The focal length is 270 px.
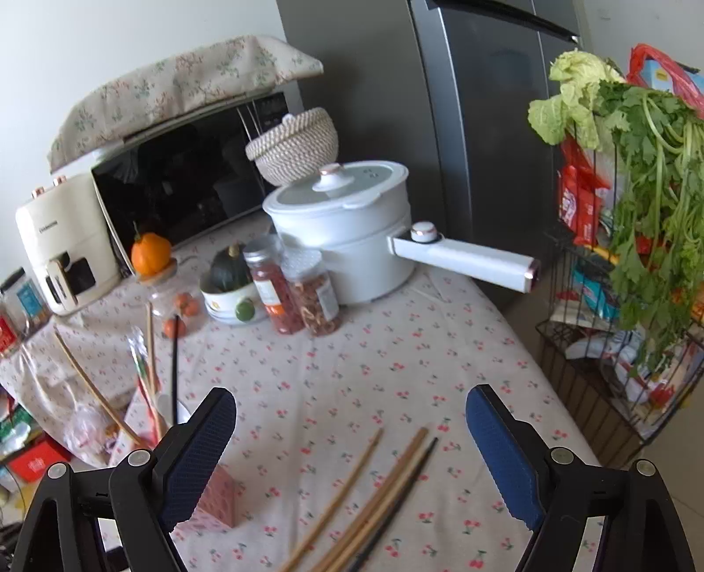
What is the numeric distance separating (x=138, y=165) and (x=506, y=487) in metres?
0.716

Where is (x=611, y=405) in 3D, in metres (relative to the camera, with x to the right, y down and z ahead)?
(0.391, 0.167, 0.357)

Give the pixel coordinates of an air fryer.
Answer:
[57, 251]

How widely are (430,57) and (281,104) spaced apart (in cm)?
33.7

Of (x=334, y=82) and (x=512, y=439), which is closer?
(x=512, y=439)

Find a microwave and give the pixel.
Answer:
[185, 172]

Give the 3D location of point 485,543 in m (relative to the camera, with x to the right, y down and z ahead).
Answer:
(0.112, 0.212, 0.201)

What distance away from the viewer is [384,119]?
0.675 metres

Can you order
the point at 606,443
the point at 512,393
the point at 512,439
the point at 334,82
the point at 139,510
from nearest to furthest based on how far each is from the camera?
the point at 139,510 → the point at 512,439 → the point at 512,393 → the point at 606,443 → the point at 334,82

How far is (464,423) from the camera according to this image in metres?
0.316

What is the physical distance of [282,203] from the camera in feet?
1.576

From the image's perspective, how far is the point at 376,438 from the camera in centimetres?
32.9

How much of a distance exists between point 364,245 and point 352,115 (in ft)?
1.621

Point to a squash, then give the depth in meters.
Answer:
(229, 286), 0.525 meters

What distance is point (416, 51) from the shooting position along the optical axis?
1.612ft

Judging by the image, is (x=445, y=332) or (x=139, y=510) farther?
(x=445, y=332)

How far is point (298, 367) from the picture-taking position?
443mm

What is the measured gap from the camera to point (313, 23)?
0.653 meters

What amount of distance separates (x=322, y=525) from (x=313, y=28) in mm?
1041

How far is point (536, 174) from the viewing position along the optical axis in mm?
739

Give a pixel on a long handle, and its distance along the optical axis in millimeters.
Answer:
(469, 259), 387 millimeters
